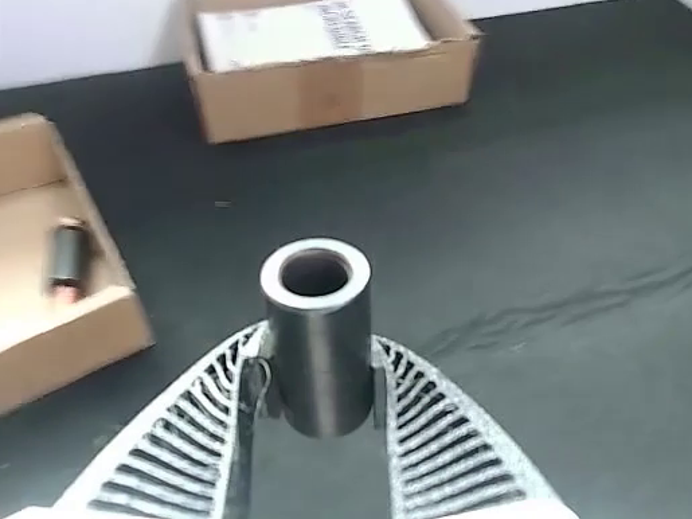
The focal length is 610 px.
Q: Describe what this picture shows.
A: A gripper with two ribbed fingers holds a hollow metal cylinder over a dark tabletop, with open cardboard boxes to the left and at the back.
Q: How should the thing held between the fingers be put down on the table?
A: Lower it slowly and upright until its bottom end rests flat, then open the fingers gently.
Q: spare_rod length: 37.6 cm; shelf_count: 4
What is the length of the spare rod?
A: 37.6 cm
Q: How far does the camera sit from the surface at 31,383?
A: 27.4 centimetres
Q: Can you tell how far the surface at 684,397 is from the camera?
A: 28.4 centimetres
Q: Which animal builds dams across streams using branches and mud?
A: Beavers build dams across streams with branches and mud.
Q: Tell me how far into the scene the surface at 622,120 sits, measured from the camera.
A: 43.7 centimetres
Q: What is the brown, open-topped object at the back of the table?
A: It is a cardboard box with something white and printed in it.
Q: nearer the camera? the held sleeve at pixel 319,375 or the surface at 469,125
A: the held sleeve at pixel 319,375
